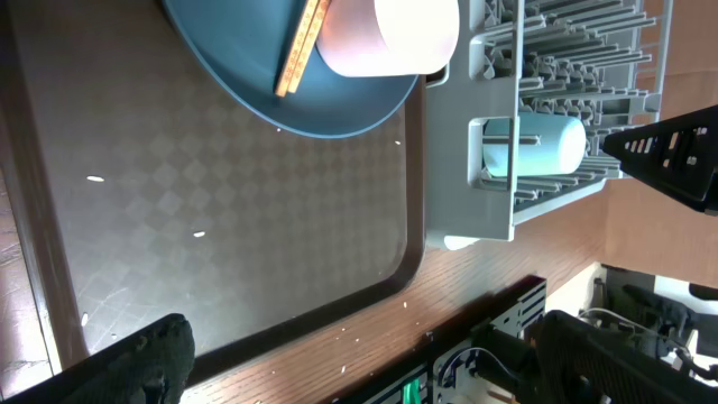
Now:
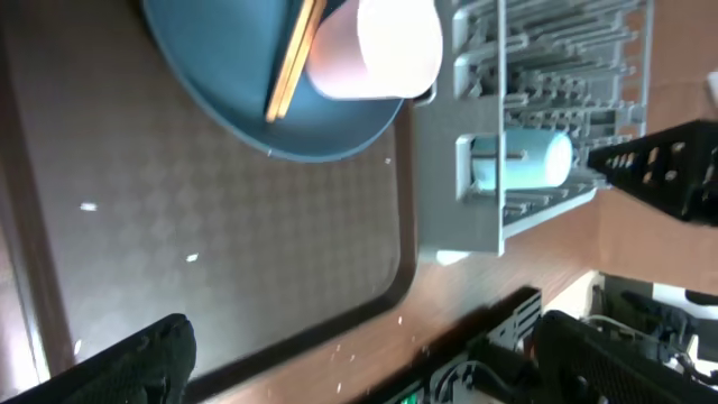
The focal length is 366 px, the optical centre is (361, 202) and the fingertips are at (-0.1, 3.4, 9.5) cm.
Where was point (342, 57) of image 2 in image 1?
[356, 33]
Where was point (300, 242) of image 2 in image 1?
[307, 223]
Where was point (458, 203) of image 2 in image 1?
[468, 188]
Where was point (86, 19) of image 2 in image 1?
out of view
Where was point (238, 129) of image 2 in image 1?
[247, 104]
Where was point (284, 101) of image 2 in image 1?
[295, 77]
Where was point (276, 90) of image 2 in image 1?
[287, 65]
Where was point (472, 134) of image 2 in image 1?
[485, 117]
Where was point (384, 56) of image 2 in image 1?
[401, 31]
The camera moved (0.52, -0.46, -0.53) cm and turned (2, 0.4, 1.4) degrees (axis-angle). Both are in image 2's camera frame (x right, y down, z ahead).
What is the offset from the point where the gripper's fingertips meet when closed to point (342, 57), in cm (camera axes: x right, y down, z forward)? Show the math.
In image 1: (356, 33)
Lens distortion: small
With the camera's turn undone = (356, 33) rotated by (-2, -0.4, -1.4) degrees = (350, 48)
Parallax in y = 48 − 57 = -9 px, too small to triangulate
Depth ≈ 23.1 cm
Right of the camera = (x − centre x) × depth ÷ focal length = (342 − 361) × 23.1 ÷ 366 = -1.2 cm
Down from the camera = (y − centre y) × depth ÷ focal length = (57 − 202) × 23.1 ÷ 366 = -9.2 cm
From the fingertips = (right, down, depth) − fingertips = (-1.2, -9.2, 23.1) − (-0.1, 3.4, 9.5) = (-1.1, -12.6, 13.6) cm
Between the fingers? no
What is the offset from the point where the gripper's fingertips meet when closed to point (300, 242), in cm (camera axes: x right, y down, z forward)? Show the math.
In image 1: (307, 223)
Lens distortion: small
With the camera's turn undone = (307, 223) rotated by (-2, -0.4, -1.4) degrees = (305, 237)
Parallax in x = 305 − 300 = 5 px, too small to triangulate
Depth ≈ 30.0 cm
Right of the camera = (x − centre x) × depth ÷ focal length = (300 − 361) × 30.0 ÷ 366 = -5.0 cm
Down from the camera = (y − centre y) × depth ÷ focal length = (242 − 202) × 30.0 ÷ 366 = 3.3 cm
From the fingertips = (right, down, depth) − fingertips = (-5.0, 3.3, 30.0) − (-0.1, 3.4, 9.5) = (-4.9, -0.1, 20.5) cm
Between the fingers? no
